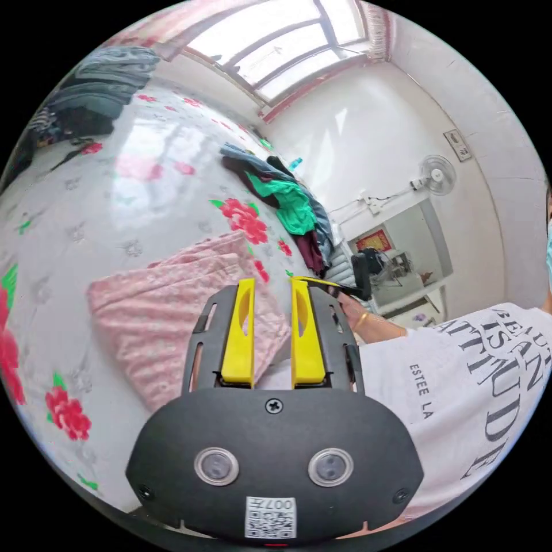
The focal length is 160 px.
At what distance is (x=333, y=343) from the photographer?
2.93 inches

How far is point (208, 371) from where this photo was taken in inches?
2.39

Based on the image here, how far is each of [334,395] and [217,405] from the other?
1.64 inches

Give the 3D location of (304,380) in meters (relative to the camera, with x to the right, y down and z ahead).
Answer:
(0.011, 0.042, 0.061)

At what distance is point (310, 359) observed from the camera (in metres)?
0.068

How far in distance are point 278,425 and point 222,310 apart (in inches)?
2.60

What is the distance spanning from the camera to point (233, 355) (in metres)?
0.069

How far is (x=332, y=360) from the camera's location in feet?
0.219

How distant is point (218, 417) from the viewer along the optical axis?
41mm

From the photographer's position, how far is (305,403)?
0.150 ft

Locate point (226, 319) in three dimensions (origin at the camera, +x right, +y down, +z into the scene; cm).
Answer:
(-2.8, 2.1, 8.4)

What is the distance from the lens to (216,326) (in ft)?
0.263

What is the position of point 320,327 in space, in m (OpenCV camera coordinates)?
(0.023, 0.025, 0.083)

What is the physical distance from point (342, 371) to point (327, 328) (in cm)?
2.5

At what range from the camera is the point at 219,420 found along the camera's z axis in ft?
0.131
